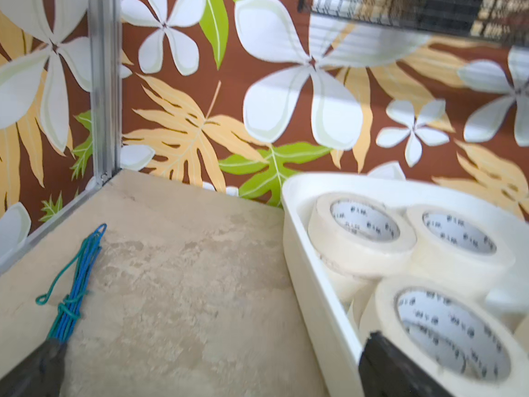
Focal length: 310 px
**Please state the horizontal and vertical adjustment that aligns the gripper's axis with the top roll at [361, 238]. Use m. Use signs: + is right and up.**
(0.147, -0.104)

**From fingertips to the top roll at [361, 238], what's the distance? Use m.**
0.266

